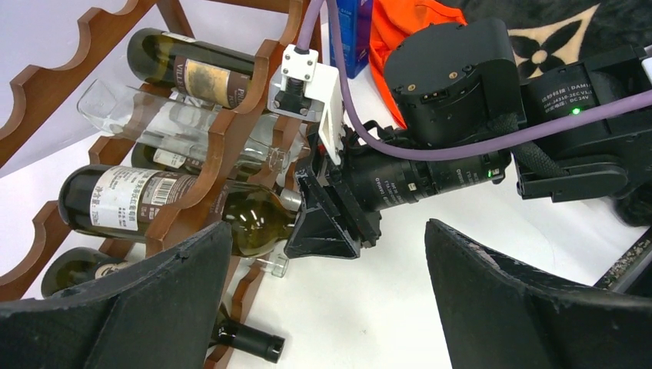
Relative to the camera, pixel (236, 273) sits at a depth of 44 cm.
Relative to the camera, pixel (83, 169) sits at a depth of 33 cm.
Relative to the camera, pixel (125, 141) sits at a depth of 42 cm.
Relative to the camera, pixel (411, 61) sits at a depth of 19 cm.
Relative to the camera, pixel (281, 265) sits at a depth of 45 cm.
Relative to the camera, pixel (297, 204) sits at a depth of 48 cm.
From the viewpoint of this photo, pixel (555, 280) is 8 cm away.
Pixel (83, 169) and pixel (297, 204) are 25 cm apart.
